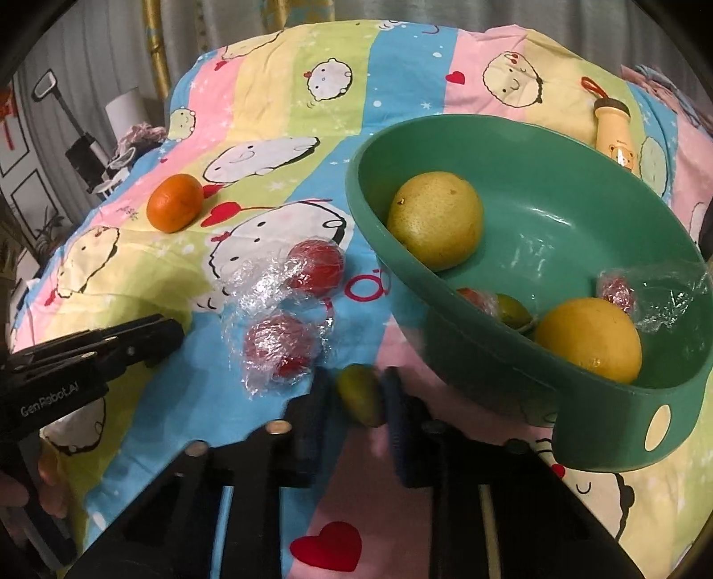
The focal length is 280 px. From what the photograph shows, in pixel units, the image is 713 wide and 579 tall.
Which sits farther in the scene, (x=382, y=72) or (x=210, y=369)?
(x=382, y=72)

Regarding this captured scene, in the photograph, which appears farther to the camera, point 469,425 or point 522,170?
point 522,170

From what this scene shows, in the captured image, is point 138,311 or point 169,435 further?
point 138,311

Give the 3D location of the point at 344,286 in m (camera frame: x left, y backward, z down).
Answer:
(0.006, -0.163, -0.011)

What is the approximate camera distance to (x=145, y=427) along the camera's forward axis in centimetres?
11.1

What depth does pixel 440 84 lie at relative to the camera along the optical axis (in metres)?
0.280

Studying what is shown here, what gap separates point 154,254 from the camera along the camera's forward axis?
209mm

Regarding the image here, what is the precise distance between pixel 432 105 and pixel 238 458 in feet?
1.433

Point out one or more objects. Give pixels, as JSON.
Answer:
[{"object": "green basin", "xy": [660, 419]}]

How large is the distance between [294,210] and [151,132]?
70.5 centimetres

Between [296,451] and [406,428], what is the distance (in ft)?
0.112

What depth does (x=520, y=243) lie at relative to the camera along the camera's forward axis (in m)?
0.169

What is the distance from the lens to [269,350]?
0.115 metres

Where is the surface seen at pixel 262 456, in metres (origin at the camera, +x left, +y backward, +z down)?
(0.025, -0.064, 0.042)

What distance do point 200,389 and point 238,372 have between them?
0.025m

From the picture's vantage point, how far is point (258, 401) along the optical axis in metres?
0.122

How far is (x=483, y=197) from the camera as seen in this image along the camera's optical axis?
184 millimetres

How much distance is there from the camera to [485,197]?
0.183 m
